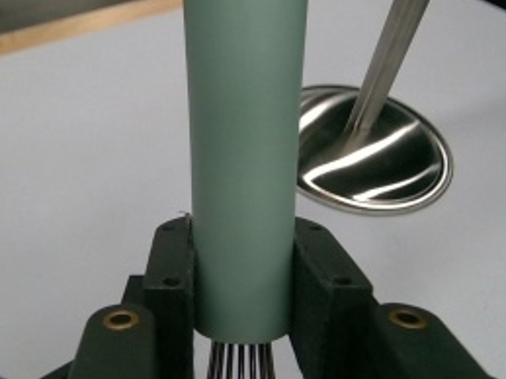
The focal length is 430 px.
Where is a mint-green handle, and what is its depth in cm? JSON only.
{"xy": [243, 28], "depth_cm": 7.4}
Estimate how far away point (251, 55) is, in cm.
7.6
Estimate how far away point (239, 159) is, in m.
0.082
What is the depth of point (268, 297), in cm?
9.2
